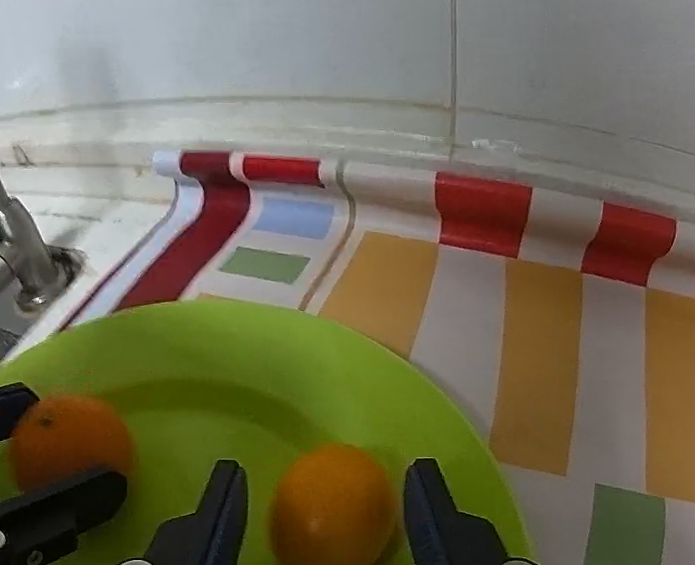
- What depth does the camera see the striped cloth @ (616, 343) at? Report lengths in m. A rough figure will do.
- 0.20m.
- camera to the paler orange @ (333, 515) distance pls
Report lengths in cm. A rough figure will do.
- 12cm.
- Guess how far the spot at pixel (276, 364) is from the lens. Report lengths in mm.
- 181mm.
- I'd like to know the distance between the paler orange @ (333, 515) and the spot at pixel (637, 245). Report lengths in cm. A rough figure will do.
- 18cm.
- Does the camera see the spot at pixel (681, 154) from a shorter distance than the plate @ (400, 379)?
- No.
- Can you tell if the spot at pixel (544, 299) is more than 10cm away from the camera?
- Yes.
